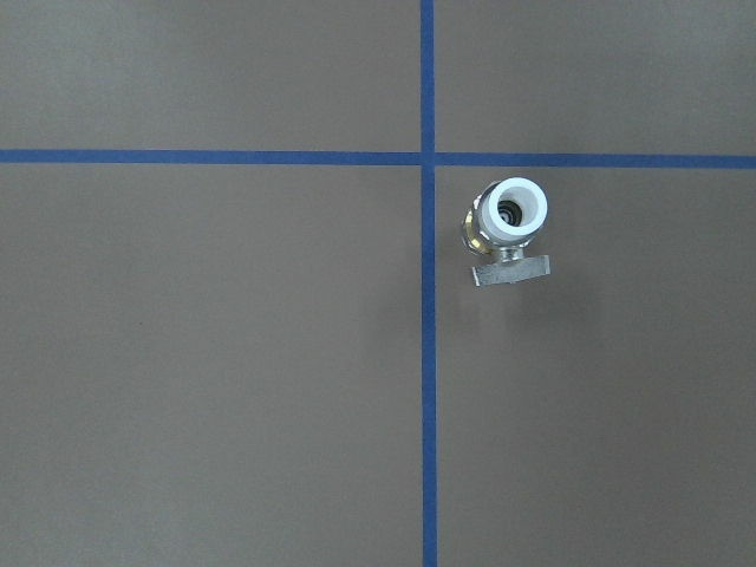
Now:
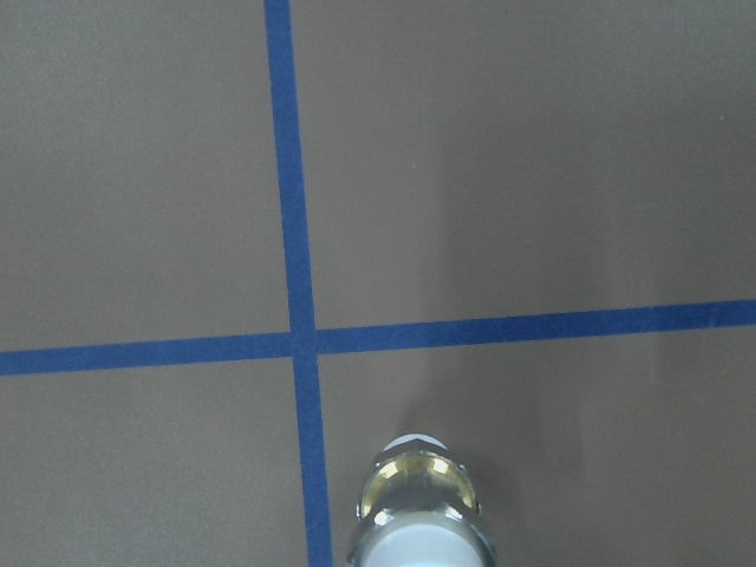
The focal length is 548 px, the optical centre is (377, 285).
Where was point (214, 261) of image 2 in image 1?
[381, 113]
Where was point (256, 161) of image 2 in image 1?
[409, 63]
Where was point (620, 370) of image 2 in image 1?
[596, 188]
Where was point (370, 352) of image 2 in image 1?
[463, 168]
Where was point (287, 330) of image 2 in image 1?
[419, 151]
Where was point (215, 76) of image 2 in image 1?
[391, 17]
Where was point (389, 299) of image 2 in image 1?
[475, 141]
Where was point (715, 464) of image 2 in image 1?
[645, 243]
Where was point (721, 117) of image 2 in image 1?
[651, 63]
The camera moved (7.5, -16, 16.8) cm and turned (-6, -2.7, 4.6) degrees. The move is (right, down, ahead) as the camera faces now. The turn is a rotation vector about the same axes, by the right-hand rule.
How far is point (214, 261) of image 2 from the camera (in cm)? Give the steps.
Match in image 1: (381, 113)
Lens distortion: small
Corrected for the turn = (381, 113) rotated by (6, 2.7, -4.6) degrees = (391, 47)
Shift in y = 47 - 261 = -214 px
Pixels from centre = 47 - 285 = -238 px
Depth = (focal length * move down - pixels from centre * move ahead) / shift = (548 * (-16) - (-238) * 16.8) / (-214) = (-8768 - (-3998.4)) / (-214) = -4769.6 / (-214) = 22.3 cm
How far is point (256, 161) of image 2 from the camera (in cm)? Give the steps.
Match in image 1: (409, 63)
Lens distortion: small
Corrected for the turn = (409, 63) rotated by (6, 2.7, -4.6) degrees = (416, -11)
Shift in y = -11 - 161 = -172 px
Pixels from centre = -11 - 285 = -296 px
Depth = (focal length * move down - pixels from centre * move ahead) / shift = (548 * (-16) - (-296) * 16.8) / (-172) = (-8768 - (-4972.8)) / (-172) = -3795.2 / (-172) = 22.1 cm
